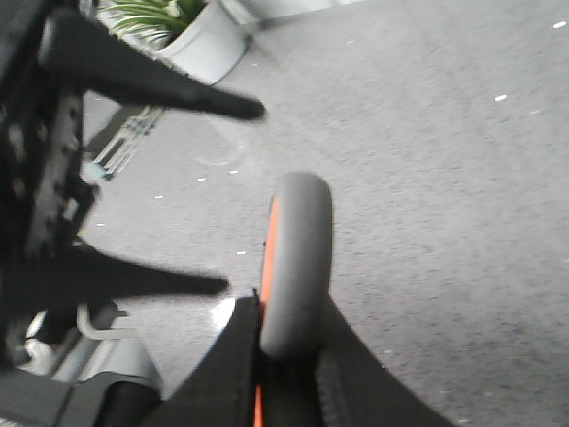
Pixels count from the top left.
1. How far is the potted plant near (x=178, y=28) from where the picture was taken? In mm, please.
~973 millimetres
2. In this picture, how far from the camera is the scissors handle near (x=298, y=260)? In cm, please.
~7.8 centimetres
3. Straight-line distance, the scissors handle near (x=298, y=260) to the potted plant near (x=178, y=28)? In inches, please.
~39.4 inches
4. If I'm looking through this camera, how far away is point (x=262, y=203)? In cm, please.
~63.5 centimetres
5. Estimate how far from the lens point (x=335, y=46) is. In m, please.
~0.776 metres
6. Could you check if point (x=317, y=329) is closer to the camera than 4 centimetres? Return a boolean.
False
